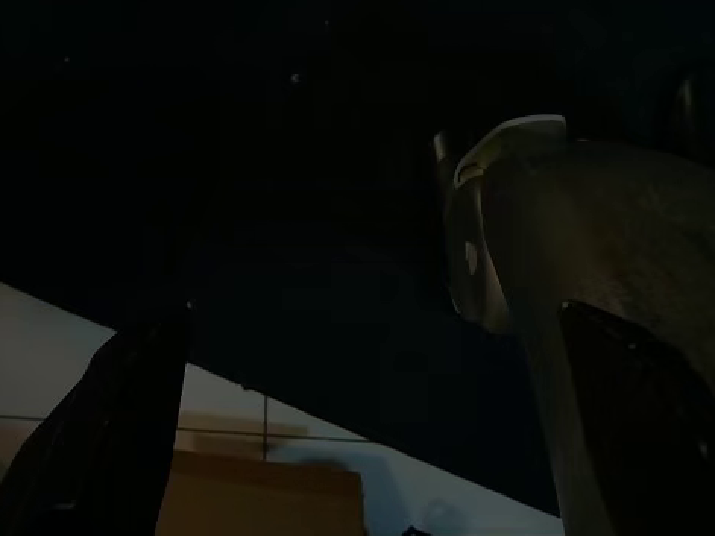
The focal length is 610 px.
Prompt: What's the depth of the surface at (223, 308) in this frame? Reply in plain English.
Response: Close to 61.4 centimeters.

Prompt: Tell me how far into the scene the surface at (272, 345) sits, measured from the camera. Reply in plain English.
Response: I'd estimate 62.7 centimeters.

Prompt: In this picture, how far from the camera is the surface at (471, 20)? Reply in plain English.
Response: The depth is 55.1 centimeters.

